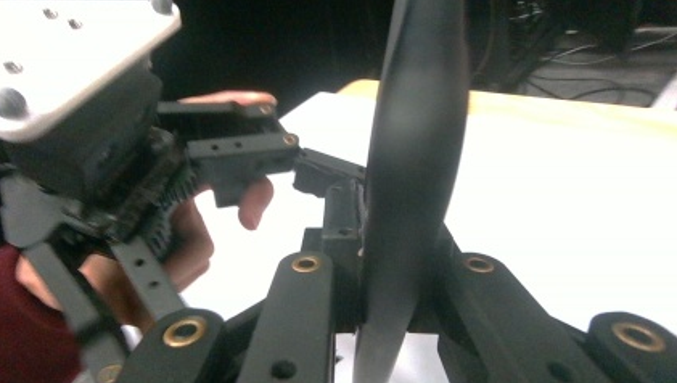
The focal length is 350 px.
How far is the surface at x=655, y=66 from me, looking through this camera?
145.9 cm
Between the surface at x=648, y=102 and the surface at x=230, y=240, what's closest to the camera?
The surface at x=230, y=240
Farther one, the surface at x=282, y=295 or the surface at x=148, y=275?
The surface at x=148, y=275
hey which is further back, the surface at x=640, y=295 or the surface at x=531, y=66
The surface at x=531, y=66
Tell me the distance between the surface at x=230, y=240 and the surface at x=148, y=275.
30.0 cm
